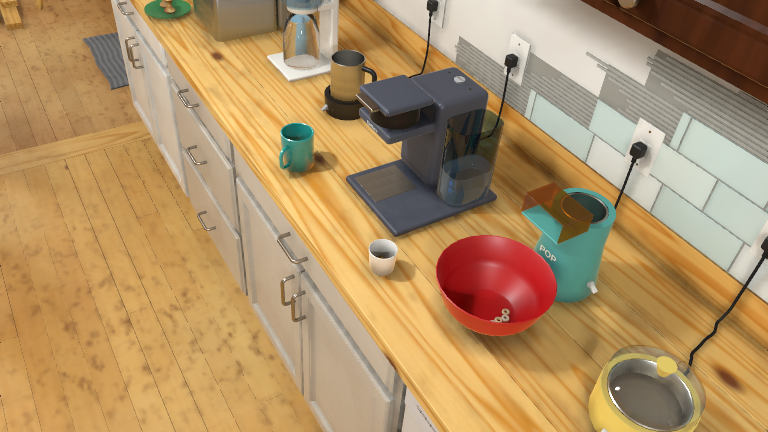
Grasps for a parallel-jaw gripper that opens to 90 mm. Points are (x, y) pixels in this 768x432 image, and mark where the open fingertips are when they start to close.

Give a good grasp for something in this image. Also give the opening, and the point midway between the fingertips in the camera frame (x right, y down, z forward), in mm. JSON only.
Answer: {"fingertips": [[366, 269], [399, 268]], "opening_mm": 67, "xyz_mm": [-2, 107, 1350]}

